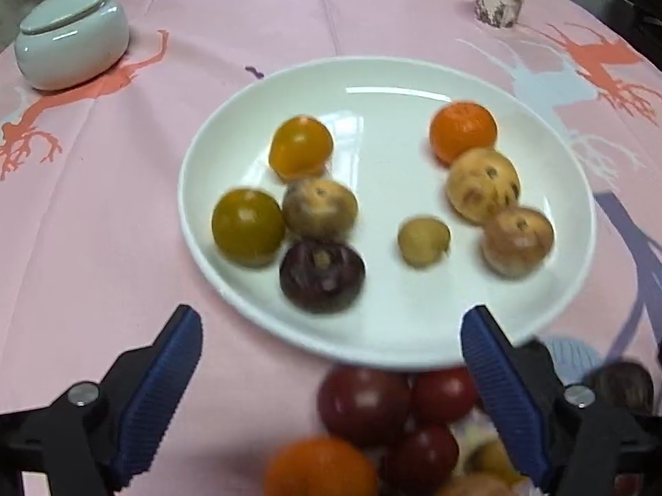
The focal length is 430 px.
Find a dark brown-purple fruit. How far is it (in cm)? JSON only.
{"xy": [320, 275], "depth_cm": 19.7}
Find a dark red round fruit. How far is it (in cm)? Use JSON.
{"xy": [362, 405], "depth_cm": 15.2}
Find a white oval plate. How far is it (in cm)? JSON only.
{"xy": [377, 107], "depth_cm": 32.4}
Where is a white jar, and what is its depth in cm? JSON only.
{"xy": [74, 35], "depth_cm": 35.2}
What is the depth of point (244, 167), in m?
0.28
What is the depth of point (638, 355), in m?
0.19
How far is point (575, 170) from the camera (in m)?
0.25
